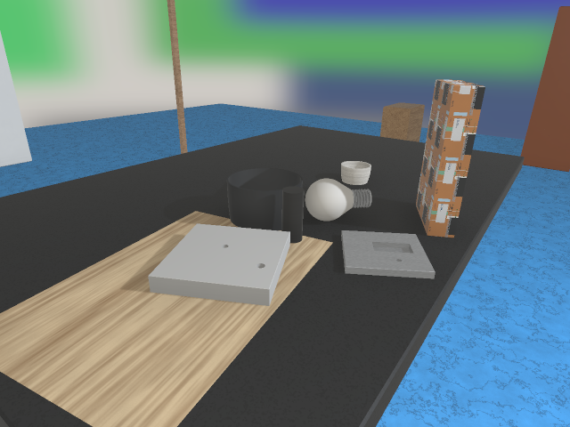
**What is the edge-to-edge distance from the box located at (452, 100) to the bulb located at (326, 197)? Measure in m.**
0.071 m

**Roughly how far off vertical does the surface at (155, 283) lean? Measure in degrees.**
0 degrees

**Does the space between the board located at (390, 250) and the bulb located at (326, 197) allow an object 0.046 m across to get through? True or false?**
false

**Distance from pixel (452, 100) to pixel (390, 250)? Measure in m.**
0.180 m

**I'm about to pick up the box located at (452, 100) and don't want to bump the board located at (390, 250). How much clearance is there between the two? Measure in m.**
0.023 m

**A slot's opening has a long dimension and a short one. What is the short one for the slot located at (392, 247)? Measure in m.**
0.023 m

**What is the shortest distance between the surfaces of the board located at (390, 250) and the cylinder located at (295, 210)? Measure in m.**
0.048 m

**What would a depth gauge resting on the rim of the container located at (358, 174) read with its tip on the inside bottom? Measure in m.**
0.024 m

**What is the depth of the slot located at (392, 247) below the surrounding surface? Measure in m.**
0.006 m

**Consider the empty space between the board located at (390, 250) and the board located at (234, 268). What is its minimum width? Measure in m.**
0.062 m

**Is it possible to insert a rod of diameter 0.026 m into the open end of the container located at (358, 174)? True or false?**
true

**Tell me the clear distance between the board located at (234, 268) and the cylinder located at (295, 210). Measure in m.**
0.006 m

